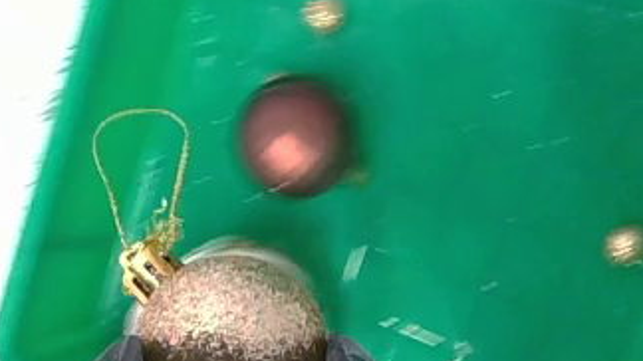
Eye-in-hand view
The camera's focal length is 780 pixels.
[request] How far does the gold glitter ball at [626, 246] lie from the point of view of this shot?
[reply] 27.0 cm.
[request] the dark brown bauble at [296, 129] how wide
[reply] 4.1 cm.
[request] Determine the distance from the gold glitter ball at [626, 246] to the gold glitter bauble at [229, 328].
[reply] 18.7 cm.
